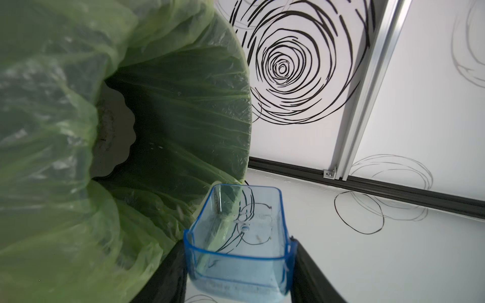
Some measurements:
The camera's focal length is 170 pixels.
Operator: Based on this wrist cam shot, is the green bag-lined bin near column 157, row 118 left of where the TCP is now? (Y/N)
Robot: Y
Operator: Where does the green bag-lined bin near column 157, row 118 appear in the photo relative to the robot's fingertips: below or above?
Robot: above
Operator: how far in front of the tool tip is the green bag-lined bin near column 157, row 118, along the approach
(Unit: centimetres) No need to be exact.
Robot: 20
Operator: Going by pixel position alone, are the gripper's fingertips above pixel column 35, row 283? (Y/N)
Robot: Y
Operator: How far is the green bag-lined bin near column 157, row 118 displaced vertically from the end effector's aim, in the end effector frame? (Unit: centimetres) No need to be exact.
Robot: up 1
